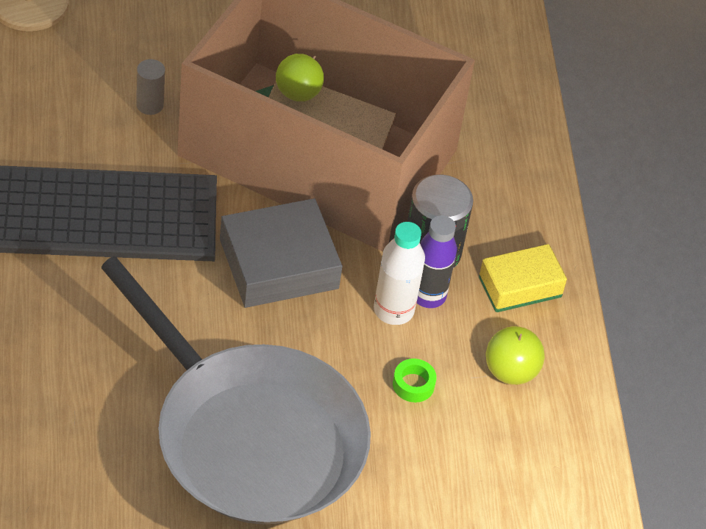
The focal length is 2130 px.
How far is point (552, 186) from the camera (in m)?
2.732
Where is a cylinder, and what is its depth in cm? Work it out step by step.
Location: (150, 87)
Edge pixels: (149, 114), (151, 59)
Size in the image = √((151 - 149)² + (114 - 59)²) = 55 px
Real size ≈ 7.3 cm
Distance from the camera = focal length × real size / size in the image = 2130 × 7.3 / 55 = 282.7 cm
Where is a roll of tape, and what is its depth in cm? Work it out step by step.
Location: (416, 369)
Edge pixels: (394, 376), (434, 384)
Size in the image = √((434 - 394)² + (384 - 376)²) = 41 px
Real size ≈ 4.8 cm
Distance from the camera = focal length × real size / size in the image = 2130 × 4.8 / 41 = 249.4 cm
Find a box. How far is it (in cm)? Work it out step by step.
Location: (280, 253)
Edge pixels: (229, 262), (332, 241)
Size in the image = √((332 - 229)² + (262 - 241)²) = 105 px
Real size ≈ 12.7 cm
Distance from the camera = focal length × real size / size in the image = 2130 × 12.7 / 105 = 257.6 cm
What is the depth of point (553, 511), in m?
2.429
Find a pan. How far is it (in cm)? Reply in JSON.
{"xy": [255, 424], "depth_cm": 245.9}
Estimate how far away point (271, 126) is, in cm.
257.2
